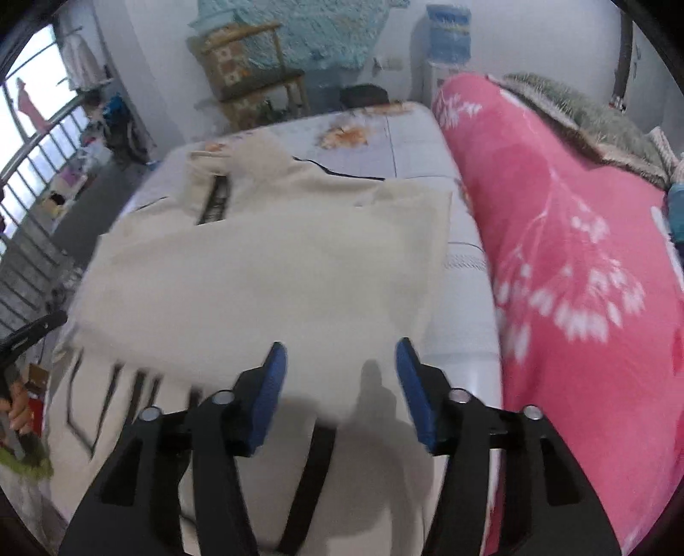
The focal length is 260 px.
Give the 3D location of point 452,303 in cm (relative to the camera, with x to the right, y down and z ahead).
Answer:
(8.4, 1.5, 18.2)

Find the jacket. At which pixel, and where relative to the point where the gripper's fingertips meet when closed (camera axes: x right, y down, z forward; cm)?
(278,265), offset (-5.2, -5.1, 8.8)

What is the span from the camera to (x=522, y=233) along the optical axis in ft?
0.64

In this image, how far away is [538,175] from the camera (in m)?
0.21

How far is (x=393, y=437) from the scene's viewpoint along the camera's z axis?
0.448 ft

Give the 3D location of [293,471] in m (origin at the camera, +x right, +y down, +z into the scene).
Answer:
(-0.030, 0.124, 0.140)

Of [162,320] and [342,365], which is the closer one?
[342,365]

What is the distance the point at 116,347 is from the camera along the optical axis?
0.20m

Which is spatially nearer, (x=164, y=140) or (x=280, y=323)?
(x=280, y=323)

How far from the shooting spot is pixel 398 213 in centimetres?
23.5

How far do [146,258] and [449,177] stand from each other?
0.38 metres

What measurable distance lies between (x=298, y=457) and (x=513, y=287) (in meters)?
0.21

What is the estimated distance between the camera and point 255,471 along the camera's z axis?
0.468 ft

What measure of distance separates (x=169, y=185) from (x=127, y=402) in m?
0.37

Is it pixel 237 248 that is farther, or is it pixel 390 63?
pixel 390 63

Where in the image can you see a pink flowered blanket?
(577, 257)

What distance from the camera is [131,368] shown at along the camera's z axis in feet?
0.62

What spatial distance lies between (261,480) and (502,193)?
0.33 meters

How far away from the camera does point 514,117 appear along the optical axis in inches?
10.62
